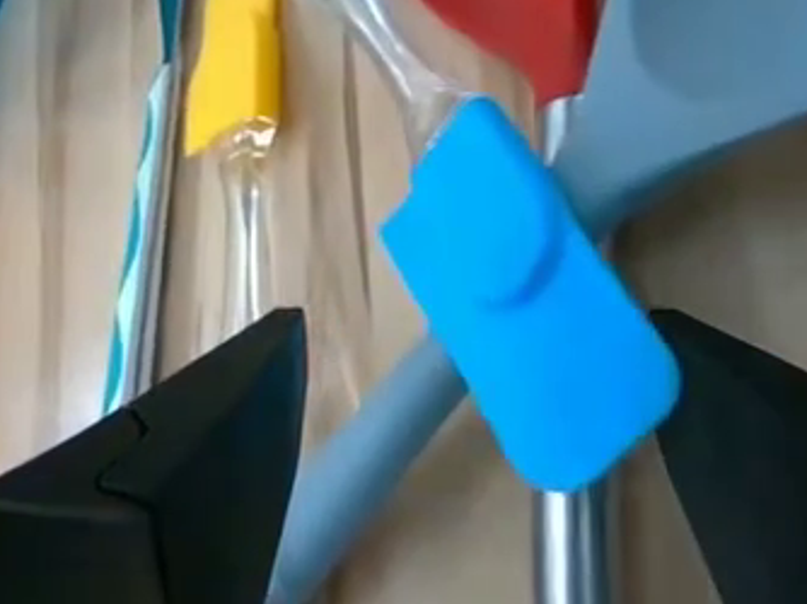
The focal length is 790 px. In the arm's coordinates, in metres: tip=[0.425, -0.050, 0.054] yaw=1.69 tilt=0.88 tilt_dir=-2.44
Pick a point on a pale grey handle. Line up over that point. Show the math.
Pale grey handle: pixel (346, 479)
Where the gripper would land: (487, 345)
Error right in the image ≈ -0.043 m
Error up in the image ≈ -0.018 m
Image right, in the arm's axes = (cos(yaw), sin(yaw)) = (cos(1.69), sin(1.69)) = (-0.119, 0.993)
Image up, in the arm's axes = (-sin(yaw), cos(yaw)) = (-0.993, -0.119)
Move = error right × image right + error up × image up = -0.043 × (-0.119, 0.993) + (-0.018) × (-0.993, -0.119) = (0.023, -0.041) m
Goal = tip + move = (0.425, -0.050) + (0.023, -0.041) = (0.448, -0.091) m
Distance to move = √(0.023² + (-0.041)²) = 0.047 m
Lined up to begin with (within 0.02 m)? 0.047 ≥ 0.02, so no
